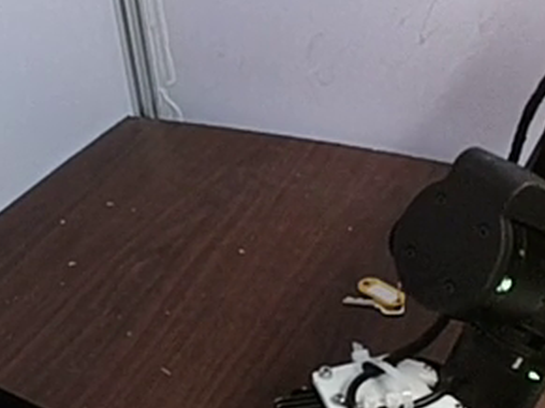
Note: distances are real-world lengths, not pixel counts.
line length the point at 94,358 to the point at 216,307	11.6 cm.
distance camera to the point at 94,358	49.6 cm.
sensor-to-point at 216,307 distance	54.6 cm.
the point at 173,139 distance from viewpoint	83.7 cm.
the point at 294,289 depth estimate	56.2 cm.
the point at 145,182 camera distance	74.4 cm.
